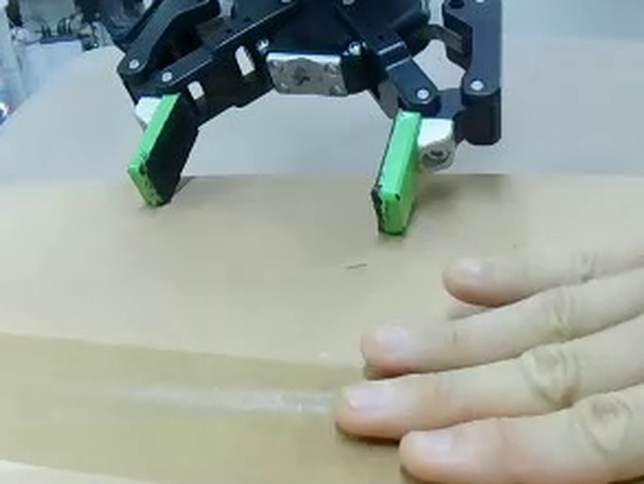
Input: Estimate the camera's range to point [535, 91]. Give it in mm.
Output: 630 mm
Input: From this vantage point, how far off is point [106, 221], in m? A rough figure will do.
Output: 0.28 m
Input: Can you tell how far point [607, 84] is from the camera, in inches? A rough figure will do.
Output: 25 in
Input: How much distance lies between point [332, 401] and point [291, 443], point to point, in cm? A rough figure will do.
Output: 2 cm
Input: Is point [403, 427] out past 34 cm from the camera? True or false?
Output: false
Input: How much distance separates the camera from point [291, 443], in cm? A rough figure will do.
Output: 19 cm
